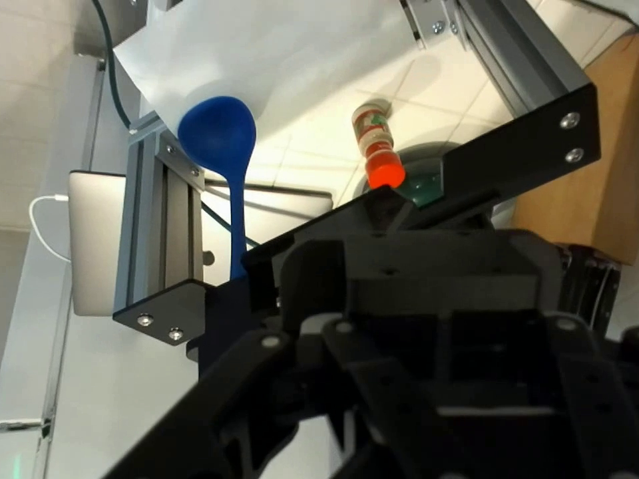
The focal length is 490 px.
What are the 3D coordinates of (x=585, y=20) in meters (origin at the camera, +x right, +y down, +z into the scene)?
(0.314, -0.259, 0.567)

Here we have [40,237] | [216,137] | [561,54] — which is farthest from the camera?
[40,237]

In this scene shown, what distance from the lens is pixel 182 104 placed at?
0.54 m

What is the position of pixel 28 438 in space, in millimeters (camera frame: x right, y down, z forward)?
(-456, 313, 787)

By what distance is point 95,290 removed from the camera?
719 millimetres

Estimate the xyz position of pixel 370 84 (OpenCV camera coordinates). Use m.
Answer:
(0.057, -0.173, 0.544)

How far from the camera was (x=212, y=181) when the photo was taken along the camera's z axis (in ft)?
2.25

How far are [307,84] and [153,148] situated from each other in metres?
0.18

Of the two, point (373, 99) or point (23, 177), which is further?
point (23, 177)

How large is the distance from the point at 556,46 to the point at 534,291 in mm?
281

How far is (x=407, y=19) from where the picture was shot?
493mm

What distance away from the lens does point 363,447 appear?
90 mm

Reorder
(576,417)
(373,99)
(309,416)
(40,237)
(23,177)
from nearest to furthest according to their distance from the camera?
1. (576,417)
2. (309,416)
3. (373,99)
4. (40,237)
5. (23,177)

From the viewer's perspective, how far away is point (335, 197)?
0.76 metres

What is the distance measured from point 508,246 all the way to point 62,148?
4.183ft

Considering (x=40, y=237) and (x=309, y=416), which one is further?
(x=40, y=237)

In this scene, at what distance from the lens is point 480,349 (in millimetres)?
136

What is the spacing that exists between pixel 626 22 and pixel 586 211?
0.23 meters

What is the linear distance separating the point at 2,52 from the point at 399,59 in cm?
140.4

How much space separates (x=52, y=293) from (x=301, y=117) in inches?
25.78

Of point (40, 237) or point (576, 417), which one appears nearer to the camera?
point (576, 417)

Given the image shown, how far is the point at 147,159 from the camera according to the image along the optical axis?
535 millimetres

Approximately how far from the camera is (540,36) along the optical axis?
353 millimetres
